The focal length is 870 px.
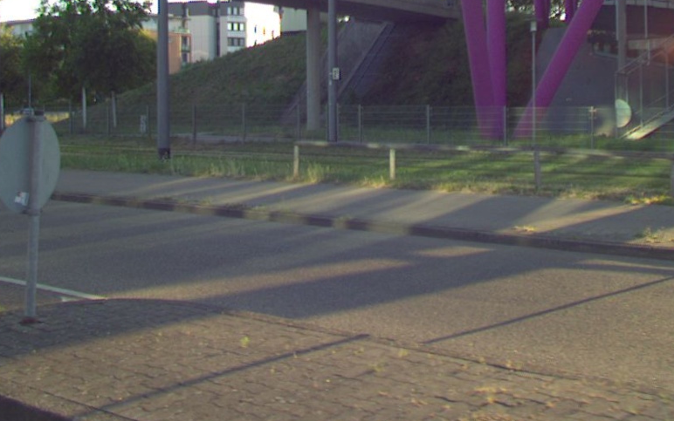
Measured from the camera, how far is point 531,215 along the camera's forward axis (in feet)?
39.4

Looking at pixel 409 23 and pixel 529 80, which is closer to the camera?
pixel 529 80

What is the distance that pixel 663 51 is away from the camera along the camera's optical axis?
1265 inches

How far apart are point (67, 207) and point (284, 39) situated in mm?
40466

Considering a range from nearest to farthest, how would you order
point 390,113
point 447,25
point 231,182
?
point 231,182 → point 390,113 → point 447,25

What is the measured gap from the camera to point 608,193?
1457 centimetres

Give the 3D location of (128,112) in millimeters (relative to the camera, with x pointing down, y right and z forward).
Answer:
(-5671, -12436, 51117)

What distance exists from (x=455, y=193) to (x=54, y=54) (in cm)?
3321

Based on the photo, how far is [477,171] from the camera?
20.7 metres

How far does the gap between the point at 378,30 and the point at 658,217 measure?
37.9 meters

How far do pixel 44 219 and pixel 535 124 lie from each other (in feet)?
78.6

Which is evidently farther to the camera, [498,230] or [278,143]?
[278,143]

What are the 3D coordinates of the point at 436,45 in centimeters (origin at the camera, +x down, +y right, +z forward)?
(-812, 498, 4377)

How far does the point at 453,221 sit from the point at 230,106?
36.9 meters

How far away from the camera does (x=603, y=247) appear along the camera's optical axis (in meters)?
9.92

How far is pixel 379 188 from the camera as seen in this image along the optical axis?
611 inches

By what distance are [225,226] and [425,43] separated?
35.2 m

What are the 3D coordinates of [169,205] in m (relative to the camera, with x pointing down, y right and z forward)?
(-0.08, -2.63, 13.62)

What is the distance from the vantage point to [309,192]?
15.1 meters

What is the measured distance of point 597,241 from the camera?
32.9ft

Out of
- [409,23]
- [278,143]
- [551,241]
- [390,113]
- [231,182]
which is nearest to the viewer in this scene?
[551,241]

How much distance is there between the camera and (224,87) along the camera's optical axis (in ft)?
163

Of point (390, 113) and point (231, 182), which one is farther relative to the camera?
point (390, 113)
